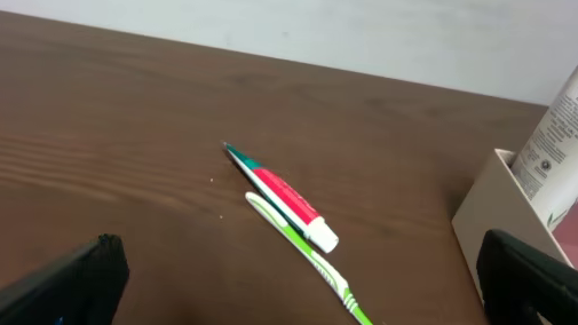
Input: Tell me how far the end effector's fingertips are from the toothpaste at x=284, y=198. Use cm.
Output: roughly 22.9 cm
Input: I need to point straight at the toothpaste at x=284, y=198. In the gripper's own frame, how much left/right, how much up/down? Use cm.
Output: left by 0.8 cm / down by 13.1 cm
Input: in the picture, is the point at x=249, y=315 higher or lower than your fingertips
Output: lower
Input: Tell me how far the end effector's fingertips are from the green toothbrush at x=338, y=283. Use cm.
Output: roughly 20.1 cm
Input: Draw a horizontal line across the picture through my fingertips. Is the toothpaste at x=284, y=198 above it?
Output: yes
